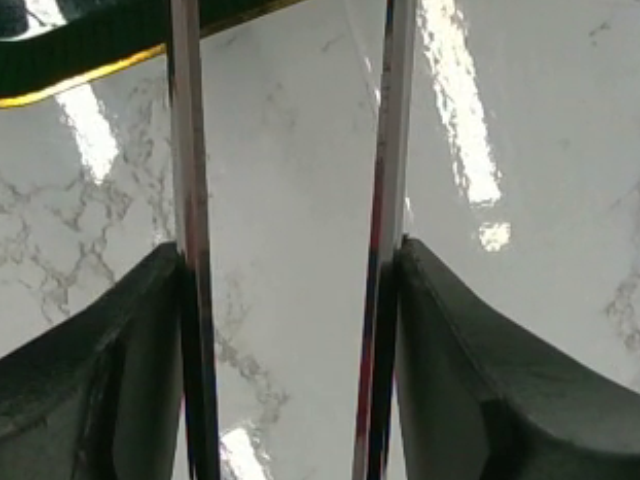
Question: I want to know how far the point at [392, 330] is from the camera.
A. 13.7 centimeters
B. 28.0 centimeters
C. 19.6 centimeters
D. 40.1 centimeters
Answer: A.

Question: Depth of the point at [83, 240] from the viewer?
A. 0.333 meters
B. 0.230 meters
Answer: B.

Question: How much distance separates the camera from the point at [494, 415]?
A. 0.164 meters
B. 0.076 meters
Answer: B.

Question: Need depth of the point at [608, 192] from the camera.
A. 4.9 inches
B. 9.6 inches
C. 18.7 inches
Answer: B.

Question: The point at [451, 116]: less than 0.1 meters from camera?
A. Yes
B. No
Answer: B.

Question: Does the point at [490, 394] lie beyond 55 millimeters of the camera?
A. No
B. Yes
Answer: B.

